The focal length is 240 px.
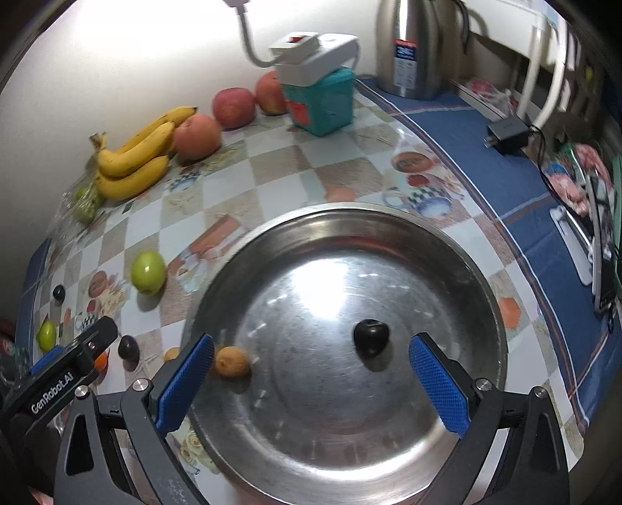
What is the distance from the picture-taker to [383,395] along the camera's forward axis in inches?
5.94

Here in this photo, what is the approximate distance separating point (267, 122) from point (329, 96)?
133 mm

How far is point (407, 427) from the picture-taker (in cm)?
13.6

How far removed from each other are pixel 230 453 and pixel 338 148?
1.076 feet

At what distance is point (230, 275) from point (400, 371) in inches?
5.93

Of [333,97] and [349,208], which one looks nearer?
[349,208]

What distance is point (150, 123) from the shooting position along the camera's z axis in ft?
0.919

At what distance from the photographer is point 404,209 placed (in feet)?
0.708

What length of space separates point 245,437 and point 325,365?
86mm

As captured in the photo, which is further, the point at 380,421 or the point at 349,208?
the point at 349,208

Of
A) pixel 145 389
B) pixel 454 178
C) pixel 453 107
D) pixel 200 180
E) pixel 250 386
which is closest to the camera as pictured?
pixel 145 389

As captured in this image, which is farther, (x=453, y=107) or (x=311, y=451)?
(x=453, y=107)

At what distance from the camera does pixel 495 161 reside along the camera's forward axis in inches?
9.30

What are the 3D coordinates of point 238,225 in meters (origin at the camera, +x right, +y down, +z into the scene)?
(-0.073, -0.043, 0.235)

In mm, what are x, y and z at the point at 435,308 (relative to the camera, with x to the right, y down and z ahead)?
(101, 33, 171)

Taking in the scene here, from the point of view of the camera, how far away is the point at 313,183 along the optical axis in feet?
0.801

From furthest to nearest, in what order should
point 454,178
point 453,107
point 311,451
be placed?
point 453,107 → point 454,178 → point 311,451

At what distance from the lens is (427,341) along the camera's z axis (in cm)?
9.6

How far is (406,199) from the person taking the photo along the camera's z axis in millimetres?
220

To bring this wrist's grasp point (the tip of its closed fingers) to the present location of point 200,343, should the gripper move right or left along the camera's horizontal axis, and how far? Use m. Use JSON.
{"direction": "left", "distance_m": 0.050}

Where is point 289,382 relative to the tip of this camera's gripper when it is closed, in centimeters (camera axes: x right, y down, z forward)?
(-1.7, 5.0, 3.6)

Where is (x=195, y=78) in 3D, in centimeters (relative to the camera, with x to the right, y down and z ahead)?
(-20.4, -33.6, 28.8)

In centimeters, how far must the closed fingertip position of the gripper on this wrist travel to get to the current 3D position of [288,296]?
7.0

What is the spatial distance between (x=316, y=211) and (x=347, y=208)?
2.5 cm

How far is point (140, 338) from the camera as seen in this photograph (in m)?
0.196

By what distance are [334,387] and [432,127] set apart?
1.182ft

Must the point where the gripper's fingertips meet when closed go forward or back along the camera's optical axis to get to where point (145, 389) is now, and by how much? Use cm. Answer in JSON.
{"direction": "back", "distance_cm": 6.9}
